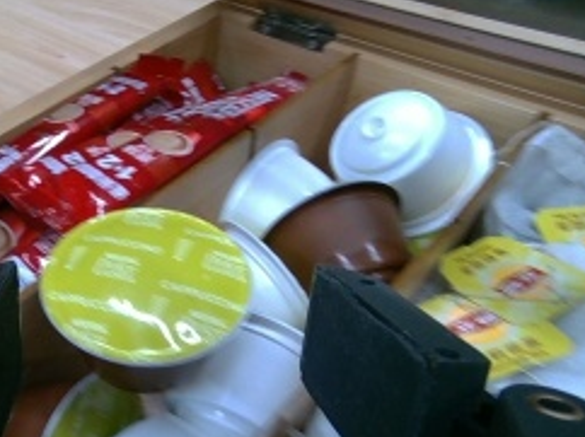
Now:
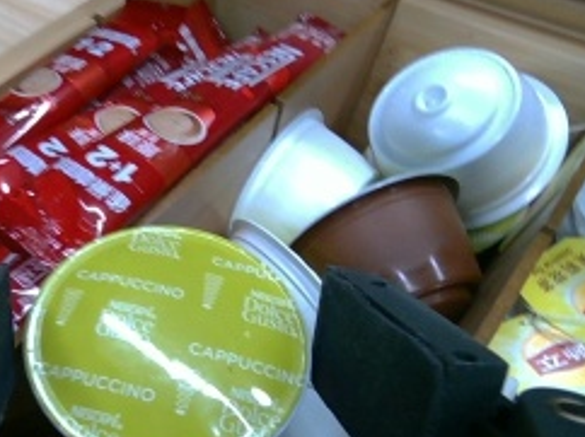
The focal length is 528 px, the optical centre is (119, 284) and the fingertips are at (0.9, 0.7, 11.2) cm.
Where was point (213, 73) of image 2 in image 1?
[204, 109]
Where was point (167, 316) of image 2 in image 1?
[146, 263]
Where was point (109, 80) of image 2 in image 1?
[121, 113]
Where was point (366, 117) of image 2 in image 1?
[329, 144]
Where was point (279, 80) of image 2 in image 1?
[254, 114]
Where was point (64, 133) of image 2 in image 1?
[82, 149]
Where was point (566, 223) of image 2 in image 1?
[487, 225]
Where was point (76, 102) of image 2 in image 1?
[94, 128]
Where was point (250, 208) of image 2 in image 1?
[233, 213]
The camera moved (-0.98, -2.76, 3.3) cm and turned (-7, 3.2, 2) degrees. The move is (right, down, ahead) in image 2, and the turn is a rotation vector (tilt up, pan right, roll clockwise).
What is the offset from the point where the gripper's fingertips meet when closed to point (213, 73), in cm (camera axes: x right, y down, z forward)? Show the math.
Match in image 1: (204, 109)
Lens distortion: small
Corrected for the turn = (204, 109) rotated by (7, -3.2, -2) degrees = (170, 33)
Parallax in x = 170 − 213 = -43 px
Pixels from centre = 170 − 119 = 51 px
Depth = (focal length × move right − pixels from centre × move ahead) / parallax = (528 × (-0.98) − 51 × 3.3) / (-43) = (-517.44 − 168.3) / (-43) = -685.74 / (-43) = 15.9 cm
Right of the camera = (x − centre x) × depth / focal length = (213 − 119) × 15.9 / 528 = 2.8 cm
Down from the camera = (y − centre y) × depth / focal length = (73 − 284) × 15.9 / 528 = -6.4 cm
From the fingertips = (right, down, depth) − fingertips = (2.8, -6.4, 15.9) − (0.9, 0.7, 11.2) = (1.9, -7.1, 4.7) cm
Between the fingers? no
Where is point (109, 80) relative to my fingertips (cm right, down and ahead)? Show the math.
Match in image 1: (121, 113)
Lens distortion: small
Corrected for the turn = (121, 113) rotated by (7, -3.2, -2) degrees = (83, 39)
Parallax in y = 39 − 80 = -41 px
Pixels from centre = 39 − 284 = -245 px
Depth = (focal length × move down − pixels from centre × move ahead) / parallax = (528 × (-2.76) − (-245) × 3.3) / (-41) = (-1457.28 − (-808.5)) / (-41) = -648.78 / (-41) = 15.8 cm
Right of the camera = (x − centre x) × depth / focal length = (109 − 119) × 15.8 / 528 = -0.3 cm
Down from the camera = (y − centre y) × depth / focal length = (80 − 284) × 15.8 / 528 = -6.1 cm
From the fingertips = (right, down, depth) − fingertips = (-0.3, -6.1, 15.8) − (0.9, 0.7, 11.2) = (-1.2, -6.8, 4.6) cm
Between the fingers? no
